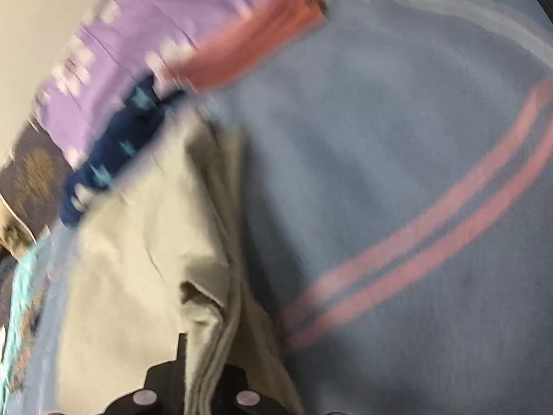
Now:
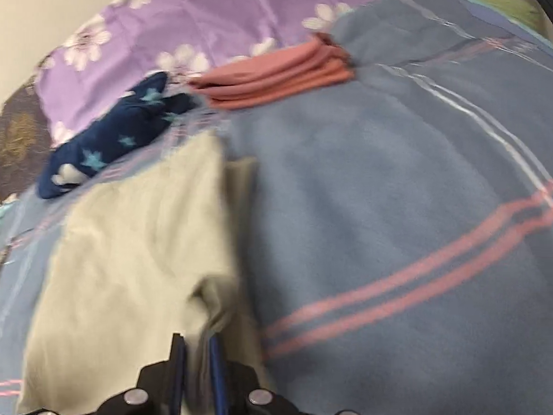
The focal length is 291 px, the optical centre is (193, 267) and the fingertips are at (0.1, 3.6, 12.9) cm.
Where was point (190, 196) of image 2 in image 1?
[179, 187]
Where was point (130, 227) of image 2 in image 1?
[136, 233]
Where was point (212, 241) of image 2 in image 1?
[200, 229]
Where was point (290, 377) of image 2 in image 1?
[315, 372]
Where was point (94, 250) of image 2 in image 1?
[108, 265]
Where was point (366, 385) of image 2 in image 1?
[404, 373]
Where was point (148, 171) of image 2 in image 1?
[147, 172]
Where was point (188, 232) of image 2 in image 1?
[180, 225]
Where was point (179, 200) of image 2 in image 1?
[171, 193]
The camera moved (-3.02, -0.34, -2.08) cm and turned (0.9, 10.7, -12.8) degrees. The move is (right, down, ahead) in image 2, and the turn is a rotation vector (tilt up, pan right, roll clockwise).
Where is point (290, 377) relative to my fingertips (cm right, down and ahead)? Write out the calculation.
Same point in image 1: (315, 372)
Lens distortion: noticeable, but triangulation still works here
Corrected for the turn = (315, 372) rotated by (-0.9, -10.7, 12.8) degrees = (231, 389)
Parallax in x = 231 - 290 = -59 px
Pixels from centre = 231 - 193 = 38 px
Depth = (focal length * move right - pixels from centre * move ahead) / parallax = (291 * (-3.02) - 38 * (-2.08)) / (-59) = (-878.82 - (-79.04)) / (-59) = -799.78 / (-59) = 13.6 cm
Right of the camera ~ 5.0 cm
Down from the camera ~ 5.6 cm
From the fingertips = (right, down, depth) - fingertips = (5.0, 5.6, 13.6) - (0.1, 3.6, 12.9) = (4.9, 2.0, 0.7) cm
Between the fingers? no
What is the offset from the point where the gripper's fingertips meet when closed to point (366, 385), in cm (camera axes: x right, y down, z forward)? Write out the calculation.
Same point in image 1: (404, 373)
Lens distortion: noticeable, but triangulation still works here
Corrected for the turn = (404, 373) rotated by (-0.9, -10.7, 12.8) degrees = (306, 402)
Parallax in x = 306 - 366 = -60 px
Pixels from centre = 306 - 193 = 113 px
Depth = (focal length * move right - pixels from centre * move ahead) / parallax = (291 * (-3.02) - 113 * (-2.08)) / (-60) = (-878.82 - (-235.04)) / (-60) = -643.78 / (-60) = 10.7 cm
Right of the camera ~ 7.9 cm
Down from the camera ~ 5.4 cm
From the fingertips = (right, down, depth) - fingertips = (7.9, 5.4, 10.7) - (0.1, 3.6, 12.9) = (7.8, 1.8, -2.2) cm
Between the fingers? no
